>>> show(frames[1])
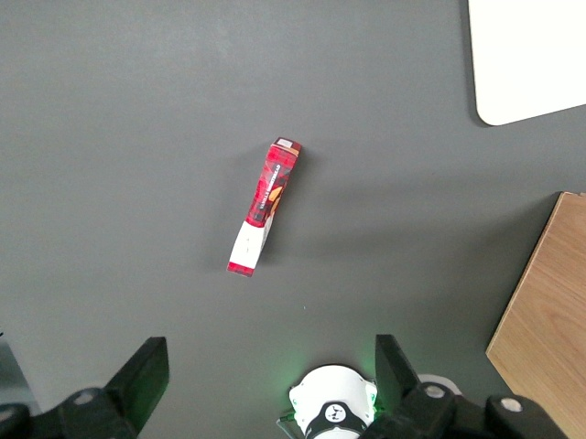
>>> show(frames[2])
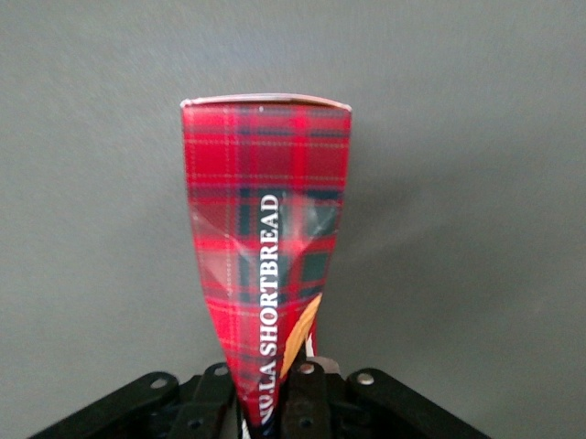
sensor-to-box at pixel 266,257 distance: 93 millimetres.
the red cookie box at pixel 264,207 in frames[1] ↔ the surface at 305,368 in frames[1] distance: 399 millimetres.
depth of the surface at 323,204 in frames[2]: 93 millimetres.
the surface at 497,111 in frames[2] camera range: 190 millimetres.
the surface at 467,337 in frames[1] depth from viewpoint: 715 millimetres.
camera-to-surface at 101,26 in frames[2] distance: 174 millimetres.
